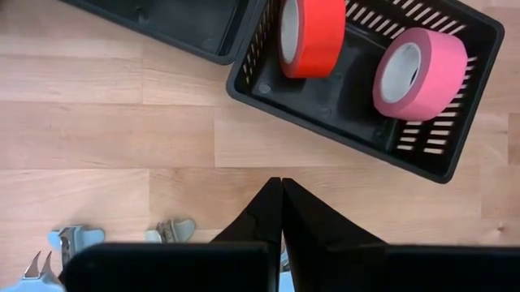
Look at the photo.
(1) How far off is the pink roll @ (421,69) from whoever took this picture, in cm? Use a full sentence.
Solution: The pink roll @ (421,69) sits 16.5 centimeters from the camera.
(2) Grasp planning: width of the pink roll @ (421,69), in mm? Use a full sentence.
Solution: In reality, the pink roll @ (421,69) is 60 millimeters wide.
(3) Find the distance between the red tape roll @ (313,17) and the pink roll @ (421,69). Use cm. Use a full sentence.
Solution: The segment joining the red tape roll @ (313,17) and the pink roll @ (421,69) has a length of 7.8 centimeters.
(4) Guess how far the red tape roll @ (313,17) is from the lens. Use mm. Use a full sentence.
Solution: The camera is separated from the red tape roll @ (313,17) by 148 millimeters.
